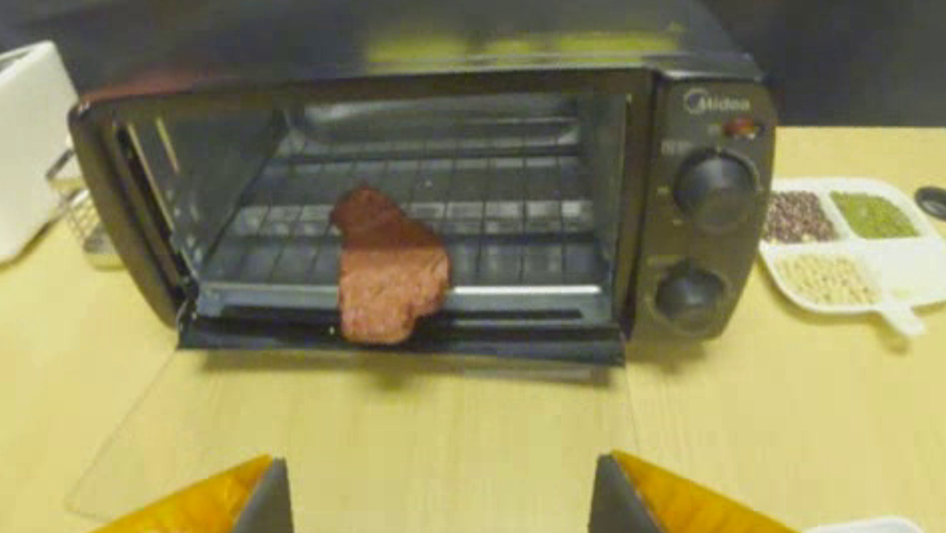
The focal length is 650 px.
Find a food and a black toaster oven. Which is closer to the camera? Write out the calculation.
Food: pixel (393, 273), depth ~ 33.2 cm
Black toaster oven: pixel (223, 133), depth ~ 40.1 cm
Compare the depths: 33.2 < 40.1
Answer: food
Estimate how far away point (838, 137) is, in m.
0.56
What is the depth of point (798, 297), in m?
0.36
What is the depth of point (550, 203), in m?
0.42
